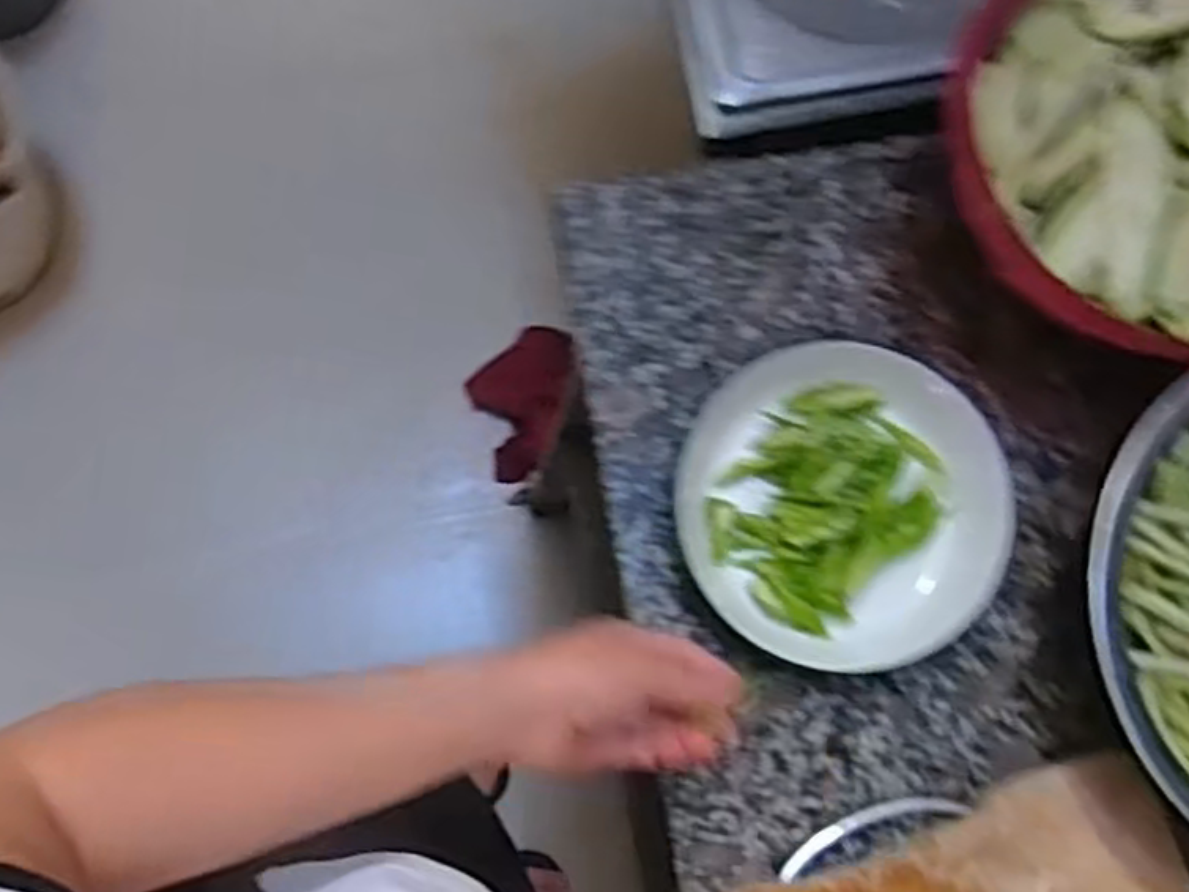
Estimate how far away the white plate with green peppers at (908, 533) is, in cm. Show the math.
Opposite edges: (673, 511), (1016, 511)
Real size ≈ 18.3 cm
Size in the image = 1016 - 673 = 343 px
Focal length ≈ 1080 px
Depth = focal length × real size / size in the image = 1080 × 18.3 / 343 = 57.6 cm
